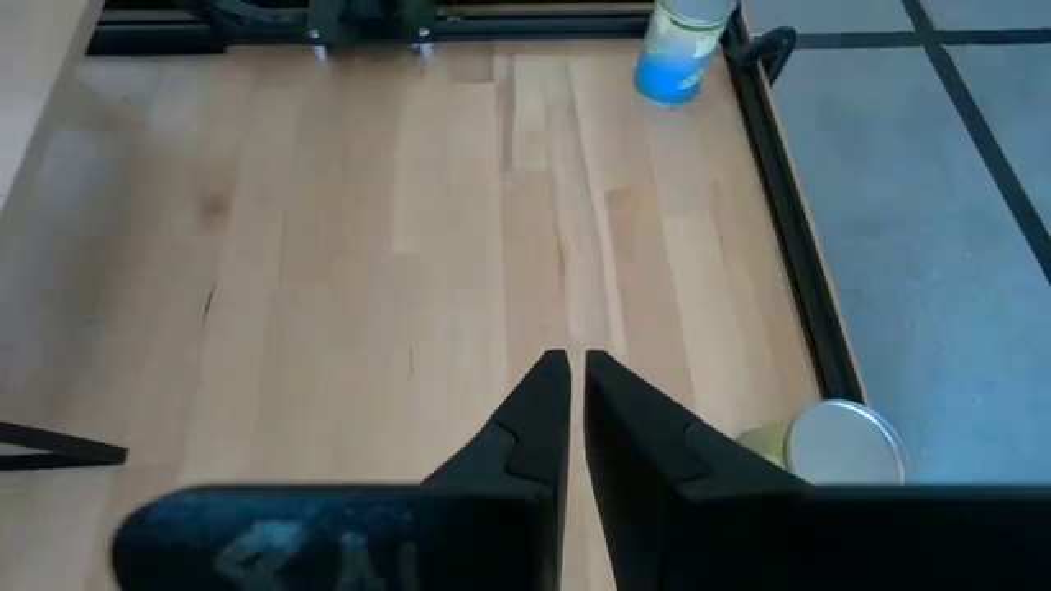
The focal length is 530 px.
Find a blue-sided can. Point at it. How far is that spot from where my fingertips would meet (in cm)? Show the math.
Where the fingertips would meet: pixel (575, 383), depth ≈ 10.9 cm
Blue-sided can: pixel (665, 71), depth ≈ 49.1 cm
Forward = object depth − fingertip depth = 49.1 − 10.9 = 38.2 cm
Right of the fingertips ≈ 12.1 cm
Down from the fingertips ≈ -22.4 cm
Total distance = √(forward² + right² + down²) = √(38.2² + 12.1² + (-22.4)²) = 45.9 cm
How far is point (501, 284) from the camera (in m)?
0.441
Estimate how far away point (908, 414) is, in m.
1.228
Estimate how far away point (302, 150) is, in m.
0.490
